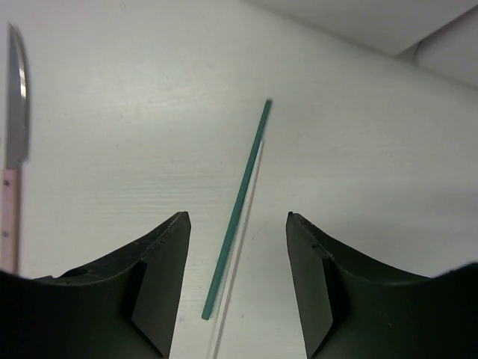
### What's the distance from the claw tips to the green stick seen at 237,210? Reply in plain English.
The green stick seen at 237,210 lies roughly 8.9 cm from the fingertips.

